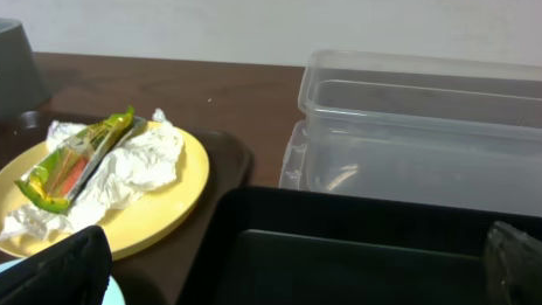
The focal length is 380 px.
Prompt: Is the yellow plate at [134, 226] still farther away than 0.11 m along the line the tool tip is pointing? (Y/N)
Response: Y

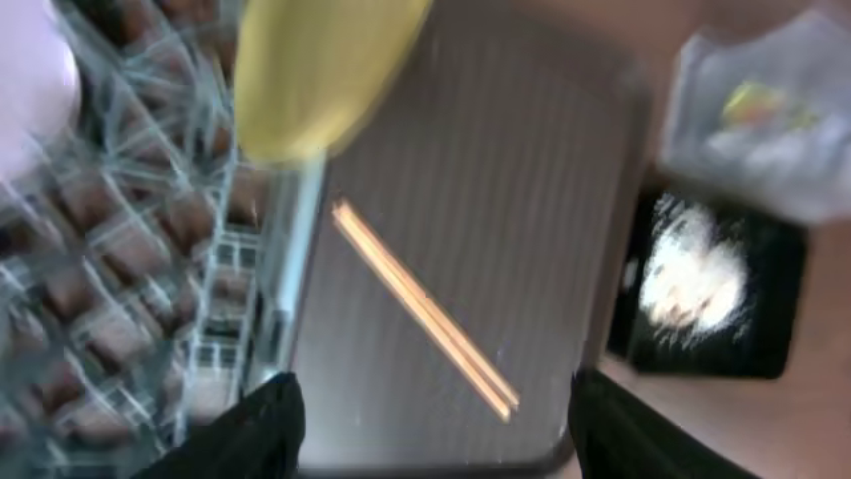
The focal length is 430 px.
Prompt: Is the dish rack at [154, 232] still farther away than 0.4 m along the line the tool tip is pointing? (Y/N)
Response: N

